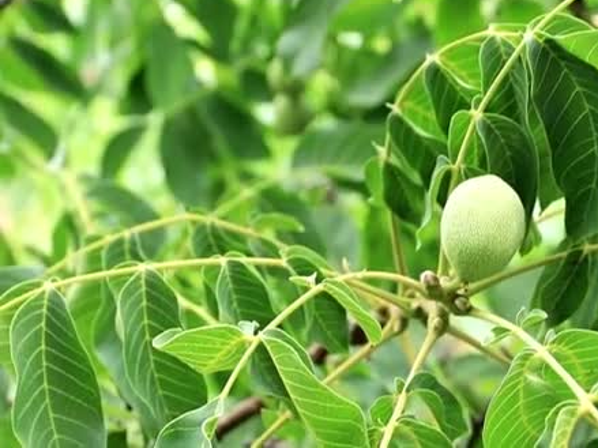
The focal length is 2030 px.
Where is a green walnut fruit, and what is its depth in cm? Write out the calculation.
Location: (481, 226)
Edge pixels: (469, 281), (493, 176)
Span in pixels = √((493 − 469)² + (281 − 176)²) = 108 px
Physical span ≈ 4.8 cm
Distance = focal length × physical span / span in pixels = 2030 × 4.8 / 108 = 90.2 cm
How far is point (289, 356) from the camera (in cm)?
84.2
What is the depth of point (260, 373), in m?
0.883
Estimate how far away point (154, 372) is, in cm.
94.0
